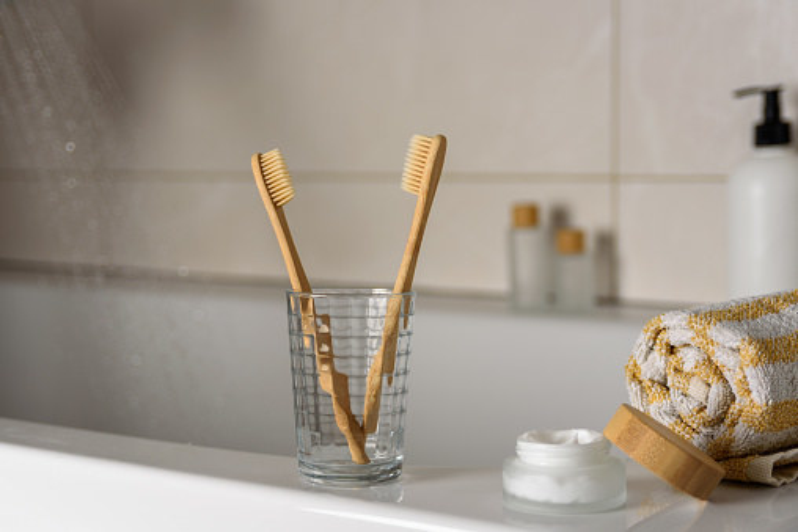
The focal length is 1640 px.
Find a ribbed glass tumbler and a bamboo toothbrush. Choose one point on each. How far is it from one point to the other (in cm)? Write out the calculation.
Ribbed glass tumbler: at (346, 382), depth ≈ 96.9 cm
Bamboo toothbrush: at (299, 281), depth ≈ 99.1 cm
Difference across the image ≈ 6.6 cm
Depth difference = 99.1 − 96.9 = 2.2 cm
Total distance = √(difference across the image² + depth difference²) = √(6.6² + 2.2²) = 7.0 cm
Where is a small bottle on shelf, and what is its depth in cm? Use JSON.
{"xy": [528, 259], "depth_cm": 169.7}
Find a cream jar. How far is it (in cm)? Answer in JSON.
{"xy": [563, 473], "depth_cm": 87.9}
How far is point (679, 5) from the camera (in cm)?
160.8
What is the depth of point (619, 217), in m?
1.676
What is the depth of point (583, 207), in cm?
170.1
